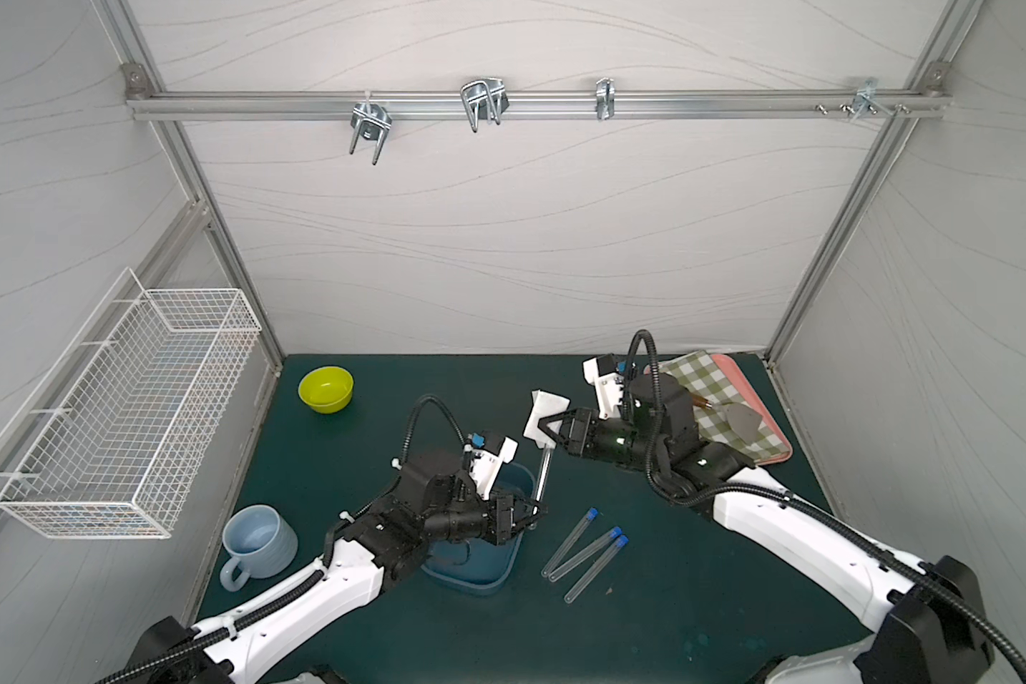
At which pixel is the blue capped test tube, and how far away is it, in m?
(593, 514), 0.968 m
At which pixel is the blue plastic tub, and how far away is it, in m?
(473, 567), 0.902 m
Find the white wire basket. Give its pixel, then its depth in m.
(100, 449), 0.680 m
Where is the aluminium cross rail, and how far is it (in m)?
(374, 108), 0.789 m
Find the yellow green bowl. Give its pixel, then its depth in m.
(325, 390), 1.139 m
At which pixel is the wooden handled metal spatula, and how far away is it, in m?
(746, 419), 1.104 m
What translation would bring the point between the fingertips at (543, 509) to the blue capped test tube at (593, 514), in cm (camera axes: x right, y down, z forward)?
10.7, 5.2, 21.3
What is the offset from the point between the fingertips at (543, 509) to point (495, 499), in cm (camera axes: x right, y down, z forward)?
-6.7, -3.1, -8.5
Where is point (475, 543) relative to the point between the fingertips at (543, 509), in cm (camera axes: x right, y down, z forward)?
-9.4, 3.3, -6.0
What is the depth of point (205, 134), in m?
0.873
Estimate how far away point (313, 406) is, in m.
1.106
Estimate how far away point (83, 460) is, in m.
0.657
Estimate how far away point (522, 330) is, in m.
1.198
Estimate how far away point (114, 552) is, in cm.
74.5
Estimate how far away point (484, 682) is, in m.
0.797
